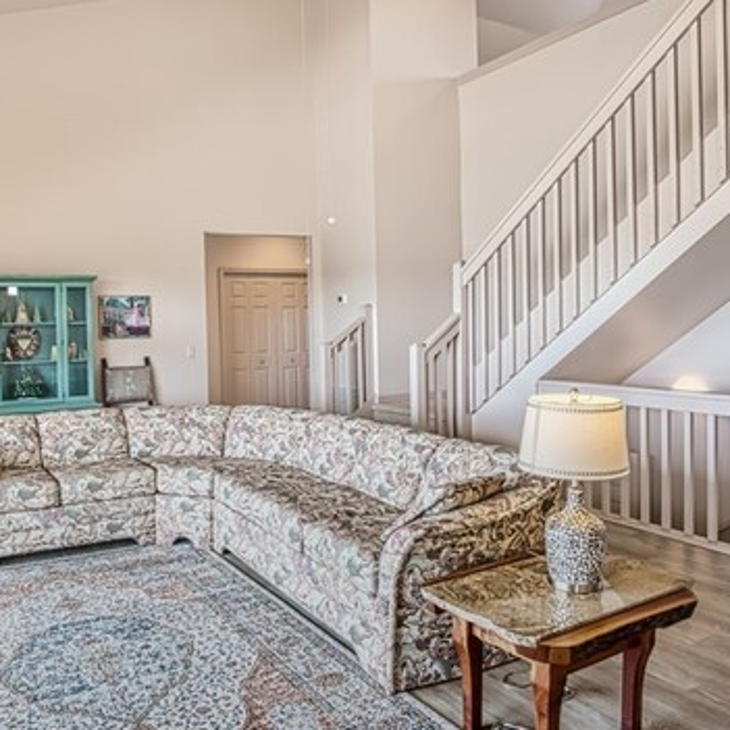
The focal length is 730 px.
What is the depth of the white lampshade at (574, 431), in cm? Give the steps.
Edges: (519, 447), (628, 446)
Physical span ≈ 34.2 cm
Apparent span = √((628 - 519)² + (447 - 446)²) = 109 px
Distance from the camera = focal length · physical span / apparent span = 730 · 34.2 / 109 = 229.0 cm
